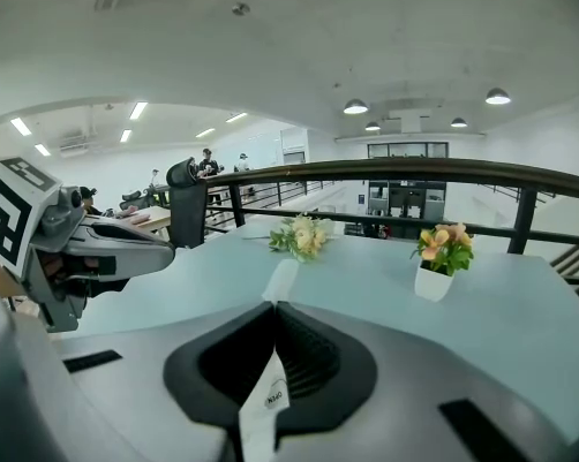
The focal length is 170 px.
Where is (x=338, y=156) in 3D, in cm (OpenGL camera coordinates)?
(186.1, 278.9, -608.9)

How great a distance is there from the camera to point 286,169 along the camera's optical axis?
753 millimetres

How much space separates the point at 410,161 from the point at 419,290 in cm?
41.4

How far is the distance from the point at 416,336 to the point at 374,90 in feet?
17.92

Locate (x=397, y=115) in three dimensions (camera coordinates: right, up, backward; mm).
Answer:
(3310, 3416, -4184)

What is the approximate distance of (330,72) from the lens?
2.90m

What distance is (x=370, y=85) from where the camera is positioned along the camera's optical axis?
3.35 metres

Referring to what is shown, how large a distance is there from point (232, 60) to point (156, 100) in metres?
1.35

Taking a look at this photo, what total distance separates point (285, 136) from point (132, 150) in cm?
480.1

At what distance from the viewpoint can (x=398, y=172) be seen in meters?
0.51

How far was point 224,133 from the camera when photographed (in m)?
5.52

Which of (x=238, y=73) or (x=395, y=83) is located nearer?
(x=238, y=73)

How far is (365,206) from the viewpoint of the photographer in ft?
21.21

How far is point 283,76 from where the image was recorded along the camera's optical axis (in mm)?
2789

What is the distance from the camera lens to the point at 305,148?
489.8 centimetres

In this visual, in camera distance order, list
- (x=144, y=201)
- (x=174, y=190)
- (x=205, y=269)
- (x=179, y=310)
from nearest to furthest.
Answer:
(x=179, y=310), (x=205, y=269), (x=174, y=190), (x=144, y=201)

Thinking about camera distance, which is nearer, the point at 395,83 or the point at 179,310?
the point at 179,310

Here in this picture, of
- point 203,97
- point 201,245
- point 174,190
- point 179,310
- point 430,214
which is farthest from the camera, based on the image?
point 430,214

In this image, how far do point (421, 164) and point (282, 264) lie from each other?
0.53 m

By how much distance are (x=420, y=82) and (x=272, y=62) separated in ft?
11.97

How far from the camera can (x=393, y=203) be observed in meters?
5.89

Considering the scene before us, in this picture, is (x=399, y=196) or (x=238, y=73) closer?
(x=238, y=73)

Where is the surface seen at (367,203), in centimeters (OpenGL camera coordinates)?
(302.2, 104.4, -641.7)
